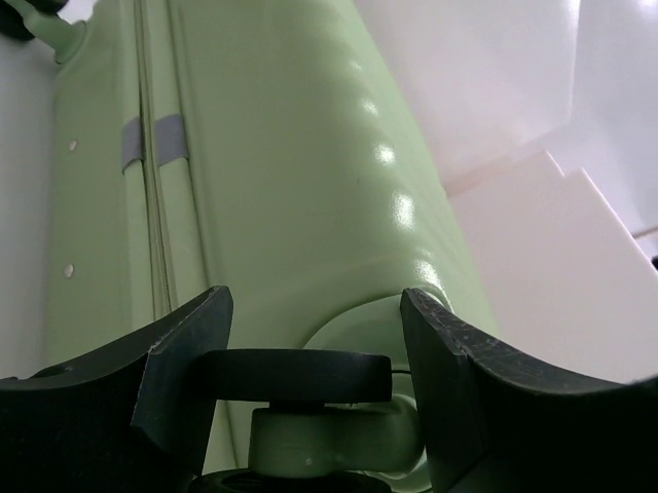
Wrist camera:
The depth at pixel (553, 136) is 0.88 metres.
Of pixel (306, 414) and pixel (150, 437), the more distant from the viewpoint is pixel (306, 414).
Seen from the camera, pixel (182, 383) lies at a depth of 0.10 metres.
Along the camera's viewing axis, pixel (515, 82) is 0.73 metres out.
Looking through the camera, pixel (242, 385) is about 0.10 metres away.
